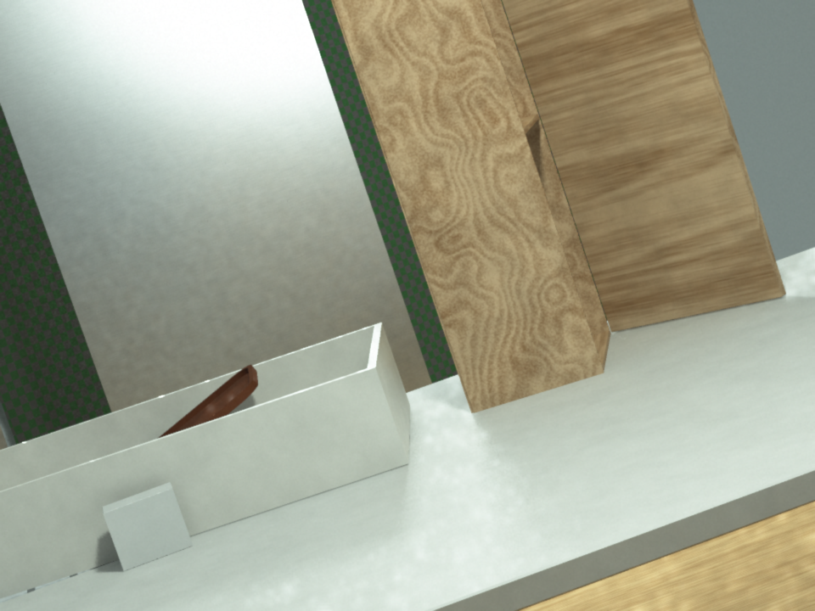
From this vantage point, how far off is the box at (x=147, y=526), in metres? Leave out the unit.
2.38
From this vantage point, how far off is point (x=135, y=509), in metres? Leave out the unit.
2.37
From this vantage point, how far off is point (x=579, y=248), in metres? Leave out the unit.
2.84
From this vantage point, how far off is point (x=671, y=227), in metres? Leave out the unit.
2.75
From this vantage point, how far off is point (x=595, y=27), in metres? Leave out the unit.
2.73
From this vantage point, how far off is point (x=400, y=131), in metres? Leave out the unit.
2.57
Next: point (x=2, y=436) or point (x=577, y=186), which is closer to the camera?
point (x=577, y=186)
